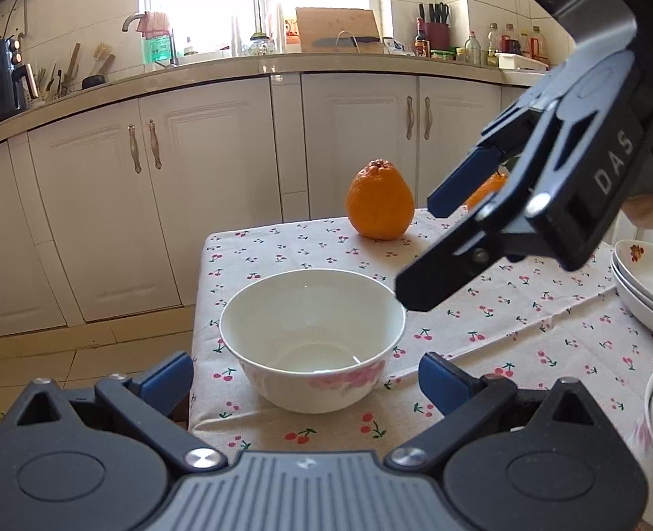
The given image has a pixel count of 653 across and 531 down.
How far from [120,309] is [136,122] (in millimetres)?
616

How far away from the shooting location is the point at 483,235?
9.8cm

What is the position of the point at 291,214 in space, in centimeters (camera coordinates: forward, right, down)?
(107.5, -10.8, -15.6)

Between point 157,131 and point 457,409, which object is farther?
point 157,131

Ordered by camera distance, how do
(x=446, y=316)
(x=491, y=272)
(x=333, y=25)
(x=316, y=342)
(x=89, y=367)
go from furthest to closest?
(x=333, y=25) > (x=89, y=367) > (x=491, y=272) > (x=446, y=316) > (x=316, y=342)

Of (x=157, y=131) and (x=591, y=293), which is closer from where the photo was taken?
(x=591, y=293)

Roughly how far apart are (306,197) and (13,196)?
3.137 ft

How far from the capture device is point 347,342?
0.817 feet

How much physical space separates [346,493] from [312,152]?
1027 millimetres

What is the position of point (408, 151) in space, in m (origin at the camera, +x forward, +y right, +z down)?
(1.091, 0.270, -0.372)

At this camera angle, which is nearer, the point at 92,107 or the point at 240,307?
the point at 240,307

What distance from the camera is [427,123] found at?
3.480 ft

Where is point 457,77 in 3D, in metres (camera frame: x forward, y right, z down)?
(1.007, 0.451, -0.632)

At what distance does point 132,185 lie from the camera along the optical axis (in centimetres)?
88.0

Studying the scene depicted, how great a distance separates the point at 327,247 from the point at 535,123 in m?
0.288

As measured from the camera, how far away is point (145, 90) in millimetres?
747

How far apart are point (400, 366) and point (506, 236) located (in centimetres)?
16.6

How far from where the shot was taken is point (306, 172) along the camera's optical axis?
102.9 centimetres

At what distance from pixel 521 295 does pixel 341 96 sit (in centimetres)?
84.3

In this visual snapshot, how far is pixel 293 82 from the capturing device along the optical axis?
2.929 ft

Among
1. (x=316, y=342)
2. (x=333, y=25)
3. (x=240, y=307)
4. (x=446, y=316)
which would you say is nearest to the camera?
(x=240, y=307)

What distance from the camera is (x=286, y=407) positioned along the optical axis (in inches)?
7.33

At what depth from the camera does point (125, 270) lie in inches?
38.65
